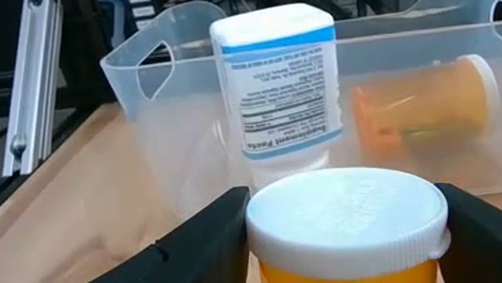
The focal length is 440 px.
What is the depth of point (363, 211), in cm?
9.3
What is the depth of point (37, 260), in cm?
19.9
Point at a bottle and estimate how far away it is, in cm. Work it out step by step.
Location: (274, 42)
Edge pixels: (226, 105), (337, 82)
Apparent size = sqrt((337 - 226)^2 + (105 - 82)^2) = 113 px
True size: about 4.7 cm
Distance = focal length * true size / apparent size = 440 * 4.7 / 113 = 18.3 cm
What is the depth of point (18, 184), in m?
0.27
